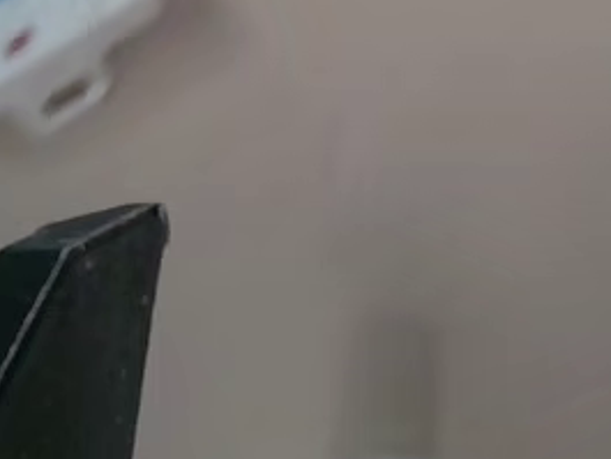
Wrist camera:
Prompt: Is the camera closer to the spot at pixel (49, 169) than to the spot at pixel (123, 379)?
[1] No [2] Yes
Response: [1]

Prompt: What distance separates the spot at pixel (81, 268) from the camera?
[1] 0.043 m [2] 0.080 m
Response: [2]

Prompt: Quick one: depth of the spot at pixel (5, 24)?
[1] 0.184 m [2] 0.074 m [3] 0.116 m [4] 0.047 m
Response: [1]

Prompt: For the spot at pixel (14, 257) and the spot at pixel (146, 303), which is farther from the camera?
[1] the spot at pixel (14, 257) [2] the spot at pixel (146, 303)
Response: [2]

Prompt: Is the spot at pixel (19, 328) at less than 0.15 m from the camera?
[1] No [2] Yes
Response: [2]

Prompt: What's the straight distance from the spot at pixel (146, 303) over to the spot at pixel (81, 268) in m?
Response: 0.022 m

